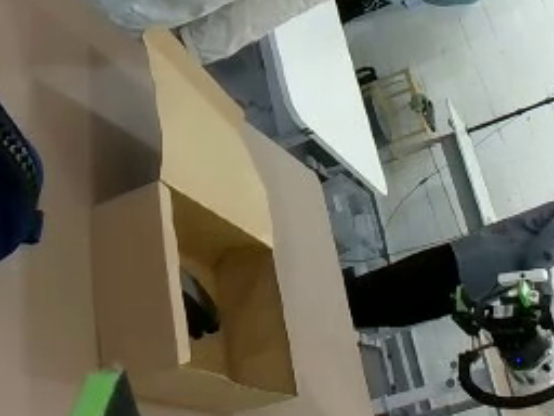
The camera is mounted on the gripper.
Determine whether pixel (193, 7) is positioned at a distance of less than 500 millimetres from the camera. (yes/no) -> no
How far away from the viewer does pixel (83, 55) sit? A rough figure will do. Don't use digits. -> eight hundred thirty-nine millimetres
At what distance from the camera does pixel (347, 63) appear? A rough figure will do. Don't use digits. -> one thousand nine hundred sixty-five millimetres
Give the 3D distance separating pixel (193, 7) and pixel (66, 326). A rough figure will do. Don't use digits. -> five hundred ten millimetres
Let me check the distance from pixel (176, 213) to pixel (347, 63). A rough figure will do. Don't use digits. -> one thousand two hundred forty-five millimetres
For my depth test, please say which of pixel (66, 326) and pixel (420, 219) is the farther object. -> pixel (420, 219)
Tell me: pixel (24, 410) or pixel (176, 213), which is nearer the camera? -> pixel (24, 410)
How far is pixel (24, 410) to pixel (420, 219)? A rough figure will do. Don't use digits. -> three thousand seven hundred sixty-three millimetres
